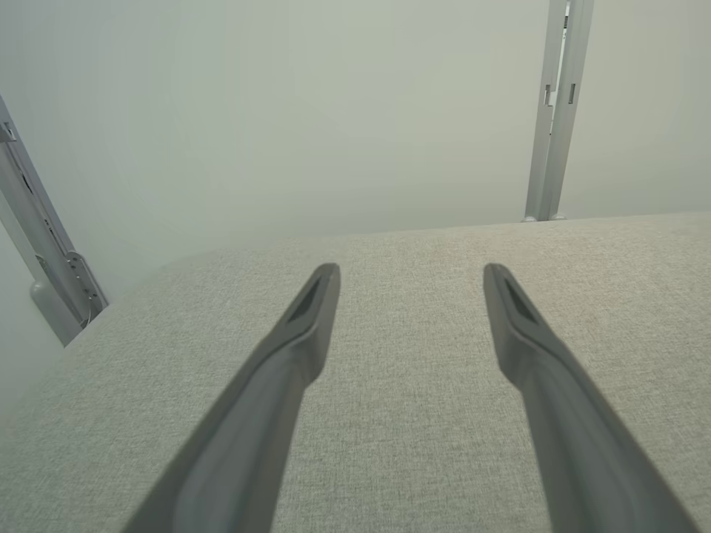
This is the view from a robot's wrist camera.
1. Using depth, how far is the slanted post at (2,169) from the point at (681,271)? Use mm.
I'd say 968 mm.
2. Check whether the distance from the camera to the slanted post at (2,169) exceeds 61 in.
no
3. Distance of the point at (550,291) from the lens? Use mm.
It's about 299 mm away.
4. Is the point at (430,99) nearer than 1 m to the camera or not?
yes
